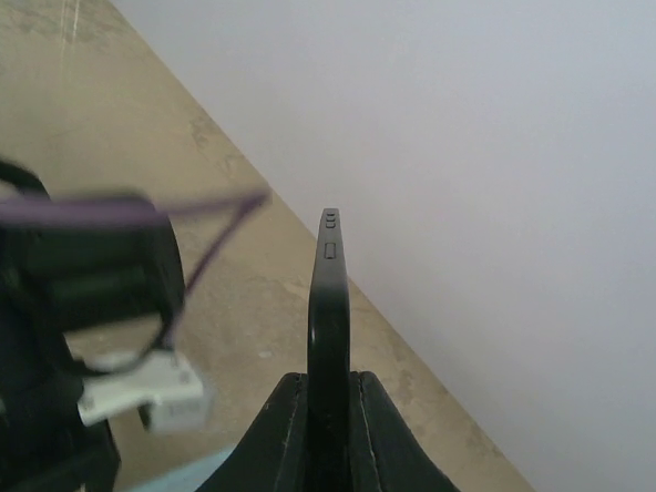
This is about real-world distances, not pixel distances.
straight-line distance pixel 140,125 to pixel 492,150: 17.6 inches
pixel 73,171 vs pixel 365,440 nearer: Pixel 365,440
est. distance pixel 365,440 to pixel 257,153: 23.8 inches
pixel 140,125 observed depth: 22.8 inches
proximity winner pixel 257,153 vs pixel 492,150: Pixel 492,150
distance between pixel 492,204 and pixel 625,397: 10.0 inches
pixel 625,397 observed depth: 18.3 inches
